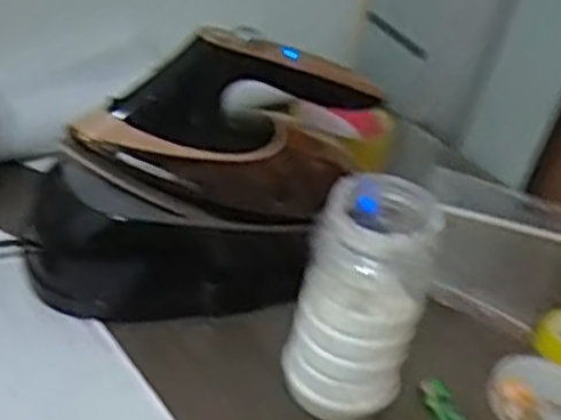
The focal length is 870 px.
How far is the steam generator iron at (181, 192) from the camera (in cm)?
65.1
